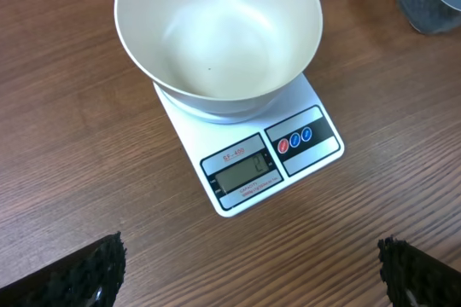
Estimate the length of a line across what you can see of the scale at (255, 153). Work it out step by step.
Real size ≈ 15.0 cm
Opposite edges: (186, 153), (313, 90)
Apparent size = √((313 - 186)² + (153 - 90)²) = 142 px
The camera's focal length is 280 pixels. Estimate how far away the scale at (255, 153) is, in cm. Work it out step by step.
Depth = focal length · real size / apparent size = 280 · 15.0 / 142 = 29.6 cm
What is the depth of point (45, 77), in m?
0.295
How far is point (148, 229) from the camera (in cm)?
26.7
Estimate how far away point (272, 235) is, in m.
0.280
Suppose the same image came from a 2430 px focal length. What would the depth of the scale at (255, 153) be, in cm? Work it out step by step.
Depth = focal length · real size / apparent size = 2430 · 15.0 / 142 = 256.7 cm
